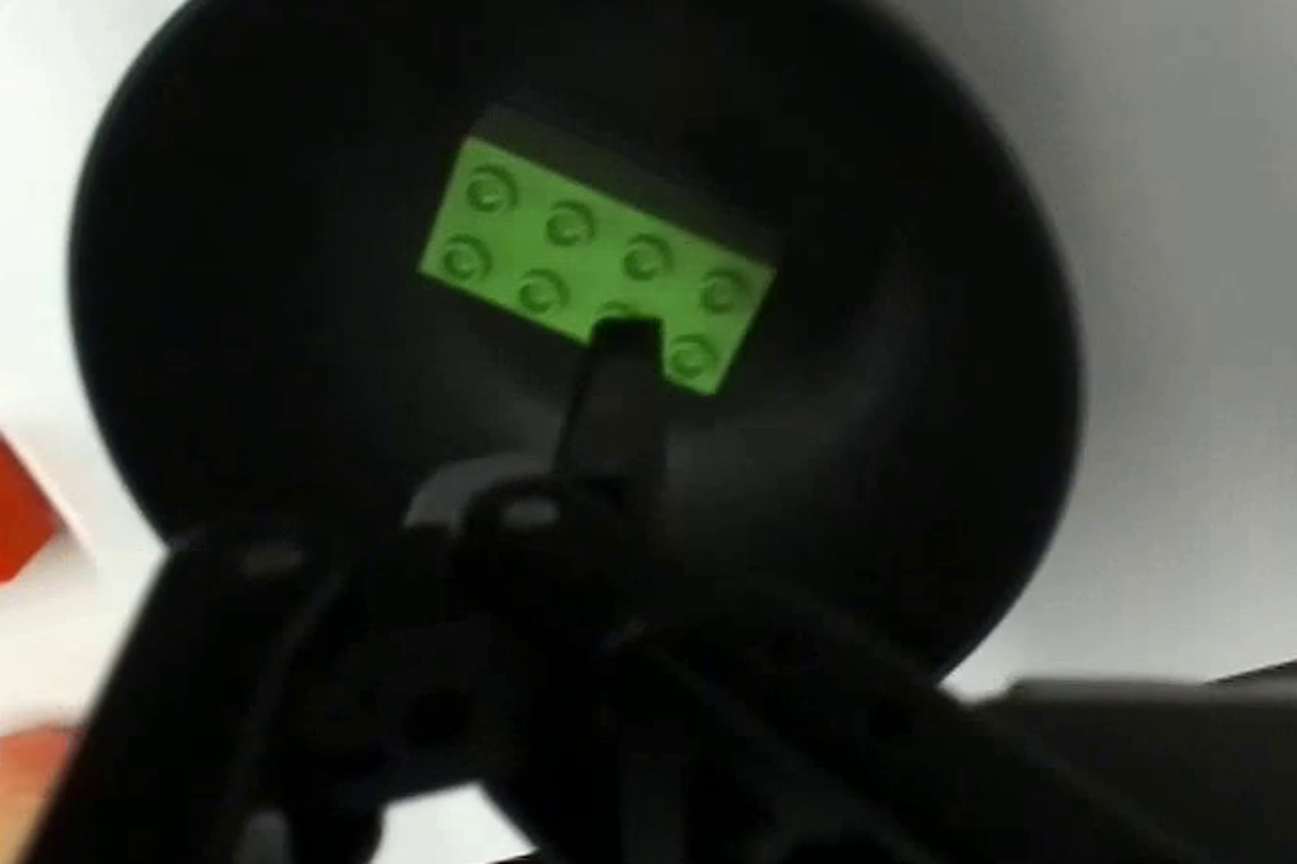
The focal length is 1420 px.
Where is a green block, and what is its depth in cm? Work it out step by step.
Location: (540, 246)
Edges: (449, 183), (750, 320)
Size in the image = sqrt((750 - 449)^2 + (320 - 183)^2) = 331 px
Physical size: about 5.8 cm
Distance from the camera = focal length * physical size / size in the image = 1420 * 5.8 / 331 = 24.9 cm
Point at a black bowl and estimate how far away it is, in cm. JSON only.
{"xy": [300, 372], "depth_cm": 28.3}
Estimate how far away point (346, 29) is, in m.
0.242
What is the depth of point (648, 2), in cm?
25.9
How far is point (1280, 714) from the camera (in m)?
0.095
